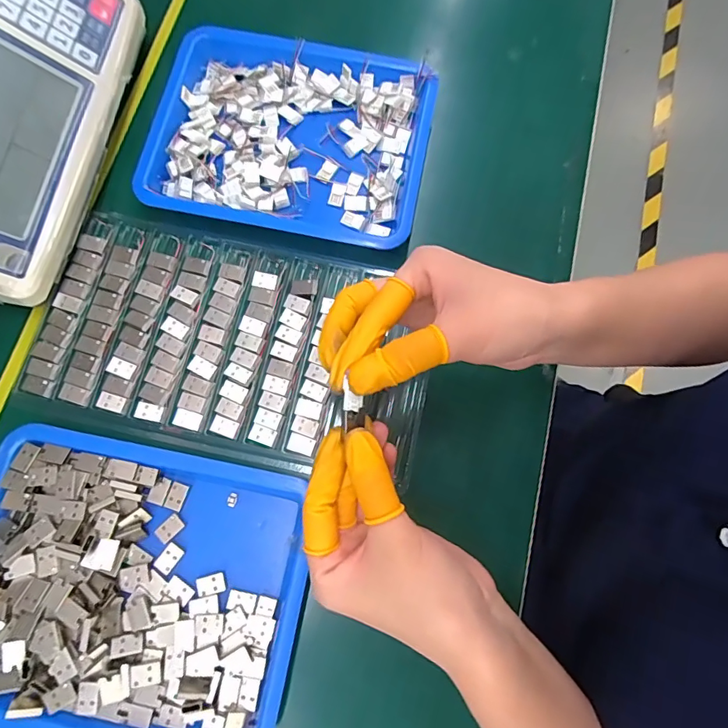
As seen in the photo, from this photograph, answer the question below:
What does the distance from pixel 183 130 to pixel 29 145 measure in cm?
10.9

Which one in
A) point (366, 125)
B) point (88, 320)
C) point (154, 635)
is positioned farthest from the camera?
point (366, 125)

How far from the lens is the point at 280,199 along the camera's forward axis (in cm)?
37.3

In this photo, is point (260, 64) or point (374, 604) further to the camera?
point (260, 64)

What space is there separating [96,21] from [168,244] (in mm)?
185

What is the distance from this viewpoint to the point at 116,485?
12.06 inches

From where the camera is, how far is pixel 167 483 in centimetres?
31.8

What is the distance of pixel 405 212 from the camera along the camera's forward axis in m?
0.357

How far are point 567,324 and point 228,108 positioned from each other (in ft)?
1.098

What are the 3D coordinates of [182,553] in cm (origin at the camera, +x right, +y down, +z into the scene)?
(-12.2, 12.7, 30.9)

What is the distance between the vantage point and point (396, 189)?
37.5 cm

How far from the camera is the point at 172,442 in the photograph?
33.3 cm

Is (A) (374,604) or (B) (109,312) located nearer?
(A) (374,604)

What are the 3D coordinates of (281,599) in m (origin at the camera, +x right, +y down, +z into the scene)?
(-0.055, 0.156, 0.304)

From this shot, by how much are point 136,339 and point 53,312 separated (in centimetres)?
6.7

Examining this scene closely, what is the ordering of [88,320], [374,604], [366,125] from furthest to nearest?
1. [366,125]
2. [88,320]
3. [374,604]

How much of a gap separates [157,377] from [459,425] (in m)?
0.223

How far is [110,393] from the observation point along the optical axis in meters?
0.332

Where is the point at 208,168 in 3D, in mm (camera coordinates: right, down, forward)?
(-125, -158, 371)

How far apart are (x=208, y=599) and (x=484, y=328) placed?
24.6 centimetres

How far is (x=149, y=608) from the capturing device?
0.967ft

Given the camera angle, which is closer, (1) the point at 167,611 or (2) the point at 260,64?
(1) the point at 167,611

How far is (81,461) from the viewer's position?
307 mm
